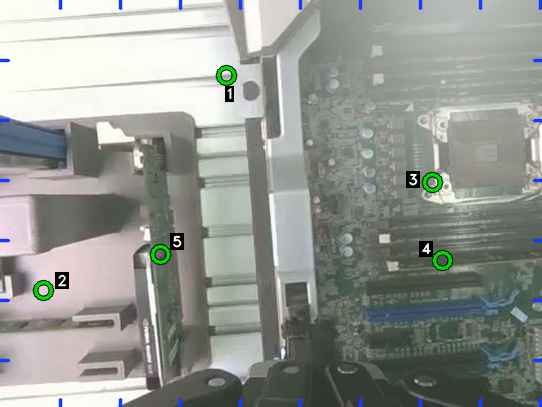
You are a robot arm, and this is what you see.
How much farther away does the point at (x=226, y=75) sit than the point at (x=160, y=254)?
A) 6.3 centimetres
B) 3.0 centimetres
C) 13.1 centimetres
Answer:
A
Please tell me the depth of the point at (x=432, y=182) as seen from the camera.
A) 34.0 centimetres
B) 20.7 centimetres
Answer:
A
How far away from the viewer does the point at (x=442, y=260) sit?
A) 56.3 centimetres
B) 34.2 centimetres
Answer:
B
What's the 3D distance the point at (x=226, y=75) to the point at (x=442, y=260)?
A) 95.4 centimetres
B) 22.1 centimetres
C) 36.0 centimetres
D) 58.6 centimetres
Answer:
B
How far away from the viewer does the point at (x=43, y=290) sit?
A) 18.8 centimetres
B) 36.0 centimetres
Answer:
B
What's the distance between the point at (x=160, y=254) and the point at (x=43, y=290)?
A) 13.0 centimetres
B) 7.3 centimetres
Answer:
A
